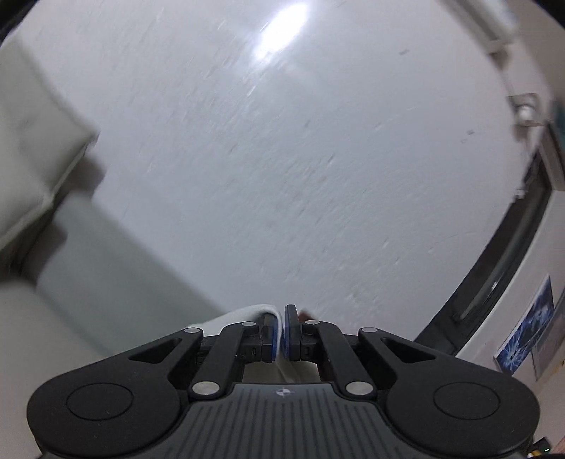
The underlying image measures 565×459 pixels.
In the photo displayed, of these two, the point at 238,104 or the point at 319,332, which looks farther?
the point at 238,104

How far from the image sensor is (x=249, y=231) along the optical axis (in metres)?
0.723

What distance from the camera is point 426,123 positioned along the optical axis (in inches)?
28.26

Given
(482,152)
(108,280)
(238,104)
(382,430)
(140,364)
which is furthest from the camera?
(482,152)

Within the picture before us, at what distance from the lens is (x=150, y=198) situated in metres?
0.664

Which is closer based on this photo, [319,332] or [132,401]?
[132,401]

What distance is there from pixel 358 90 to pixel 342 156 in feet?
0.752

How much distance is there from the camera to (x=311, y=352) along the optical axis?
0.100 metres

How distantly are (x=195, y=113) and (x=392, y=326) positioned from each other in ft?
3.107

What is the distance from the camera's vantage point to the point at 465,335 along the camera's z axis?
1.209 m

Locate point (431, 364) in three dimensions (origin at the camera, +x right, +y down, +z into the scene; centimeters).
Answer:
(4.5, 3.4, 6.5)

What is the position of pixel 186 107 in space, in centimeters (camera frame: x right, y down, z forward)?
(-27.8, -40.8, 62.3)

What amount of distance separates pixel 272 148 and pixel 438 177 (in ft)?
1.859

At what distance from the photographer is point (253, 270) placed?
74.7 cm

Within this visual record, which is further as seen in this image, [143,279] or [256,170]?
[256,170]

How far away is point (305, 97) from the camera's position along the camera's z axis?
2.166 feet

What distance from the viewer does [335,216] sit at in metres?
0.747

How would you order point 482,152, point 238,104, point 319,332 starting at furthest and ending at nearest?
1. point 482,152
2. point 238,104
3. point 319,332

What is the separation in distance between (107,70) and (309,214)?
2.687ft

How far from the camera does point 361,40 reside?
62.3cm

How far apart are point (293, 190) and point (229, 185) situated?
179 millimetres

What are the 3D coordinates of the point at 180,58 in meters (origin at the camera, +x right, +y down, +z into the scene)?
(-0.310, -0.578, 0.581)

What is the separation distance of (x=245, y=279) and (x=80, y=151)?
59.7cm
